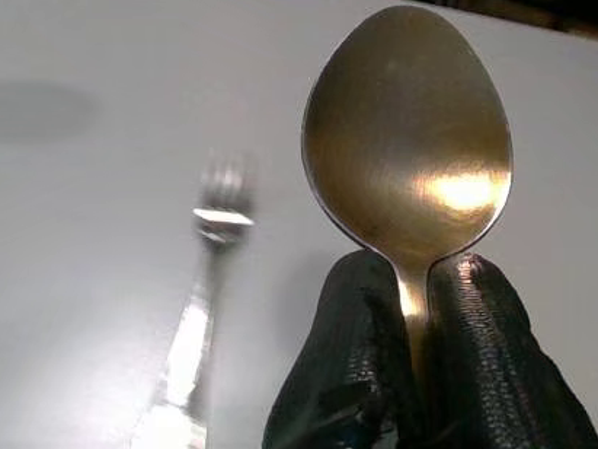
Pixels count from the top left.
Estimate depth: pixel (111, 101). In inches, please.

Somewhere near 15.9 in.

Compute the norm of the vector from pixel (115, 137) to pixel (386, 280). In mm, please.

308 mm

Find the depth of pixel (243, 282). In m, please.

About 0.279 m.

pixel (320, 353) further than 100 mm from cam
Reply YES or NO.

NO

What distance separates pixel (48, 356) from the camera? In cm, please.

About 23.7 cm from the camera.

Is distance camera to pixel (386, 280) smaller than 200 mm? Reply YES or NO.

YES

